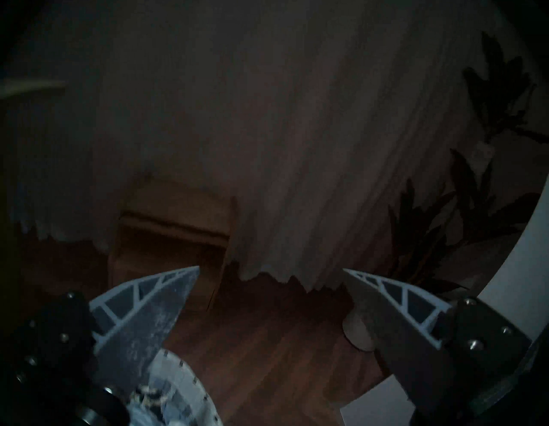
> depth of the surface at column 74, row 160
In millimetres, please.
712
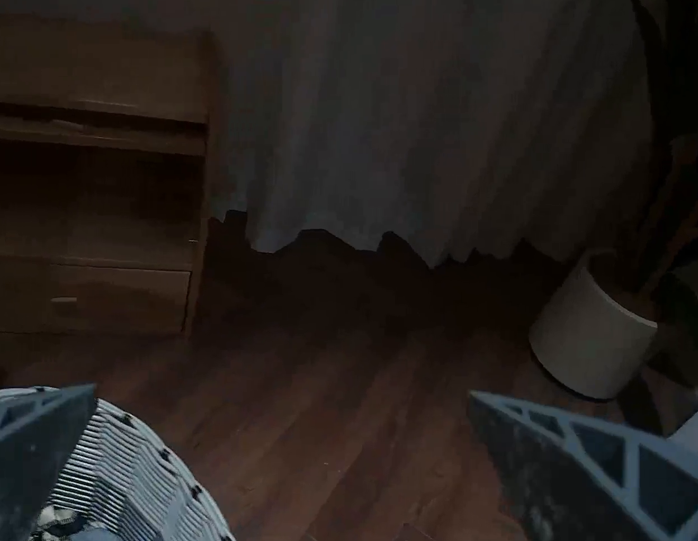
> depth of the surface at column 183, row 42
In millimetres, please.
871
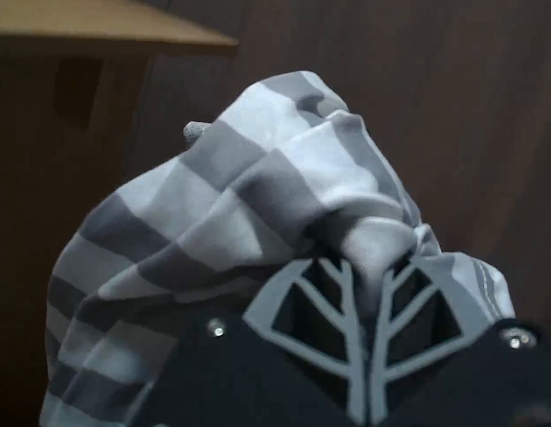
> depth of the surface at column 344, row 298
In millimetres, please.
97
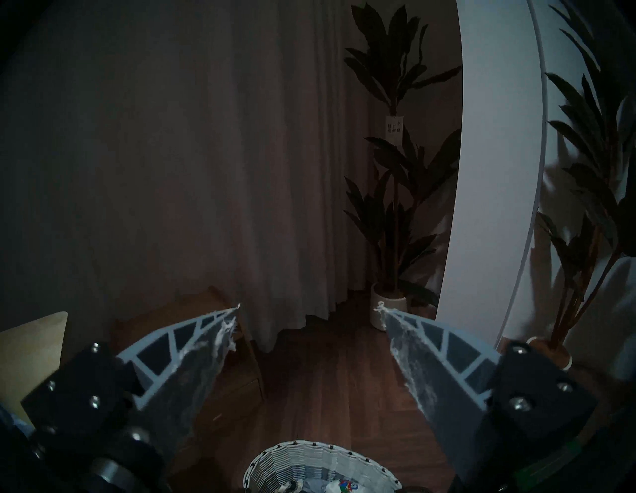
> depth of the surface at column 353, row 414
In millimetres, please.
860
